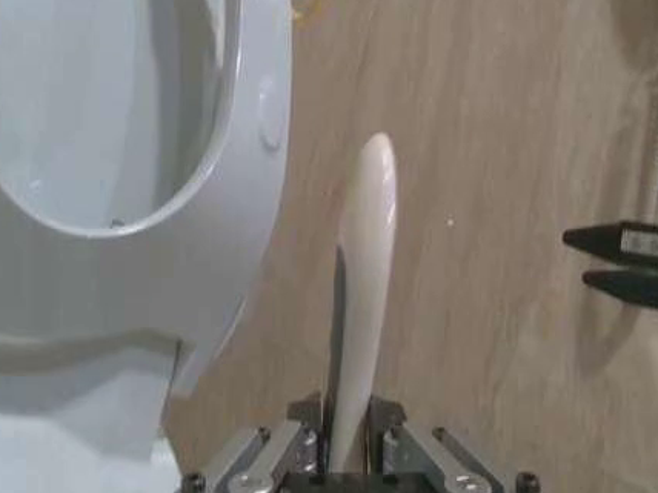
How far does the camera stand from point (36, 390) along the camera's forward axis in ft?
1.191

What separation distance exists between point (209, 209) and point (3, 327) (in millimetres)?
150

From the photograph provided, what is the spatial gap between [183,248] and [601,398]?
0.500m

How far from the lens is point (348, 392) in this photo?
6.62 inches

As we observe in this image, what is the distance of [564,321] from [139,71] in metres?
0.532

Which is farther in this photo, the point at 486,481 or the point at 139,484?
the point at 139,484

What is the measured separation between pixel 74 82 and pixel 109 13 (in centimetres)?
5.8

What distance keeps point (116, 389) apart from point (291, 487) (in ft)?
1.072

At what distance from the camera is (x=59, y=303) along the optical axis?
1.101 feet

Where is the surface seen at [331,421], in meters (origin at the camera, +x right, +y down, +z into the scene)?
(0.001, 0.046, 0.172)

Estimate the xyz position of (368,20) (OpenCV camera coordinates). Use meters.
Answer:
(0.066, -0.283, 0.838)

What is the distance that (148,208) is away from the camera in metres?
0.461

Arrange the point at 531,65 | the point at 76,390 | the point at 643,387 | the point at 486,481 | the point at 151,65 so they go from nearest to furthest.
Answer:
the point at 486,481 → the point at 76,390 → the point at 151,65 → the point at 643,387 → the point at 531,65

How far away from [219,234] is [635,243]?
295 mm

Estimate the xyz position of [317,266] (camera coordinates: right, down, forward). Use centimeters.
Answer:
(-1.8, 2.4, 78.7)

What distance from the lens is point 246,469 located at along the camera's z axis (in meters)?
0.133

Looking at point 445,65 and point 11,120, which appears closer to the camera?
point 11,120

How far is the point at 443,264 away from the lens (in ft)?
2.301

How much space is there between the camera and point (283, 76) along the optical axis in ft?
1.508

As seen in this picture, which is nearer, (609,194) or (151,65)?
(151,65)

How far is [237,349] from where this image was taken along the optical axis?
2.622 feet

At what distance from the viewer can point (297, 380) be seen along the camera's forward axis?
0.752m

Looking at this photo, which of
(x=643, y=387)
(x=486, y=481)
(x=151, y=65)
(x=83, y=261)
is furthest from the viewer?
(x=643, y=387)
